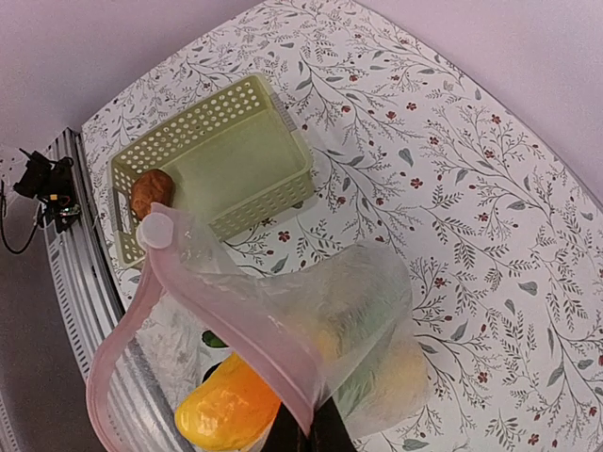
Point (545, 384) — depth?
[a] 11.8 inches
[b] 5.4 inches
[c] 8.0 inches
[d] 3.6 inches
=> [a]
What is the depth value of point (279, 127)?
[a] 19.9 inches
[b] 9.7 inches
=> [a]
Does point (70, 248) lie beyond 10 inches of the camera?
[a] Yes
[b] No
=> [a]
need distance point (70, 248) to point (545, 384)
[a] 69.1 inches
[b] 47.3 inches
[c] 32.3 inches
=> [c]
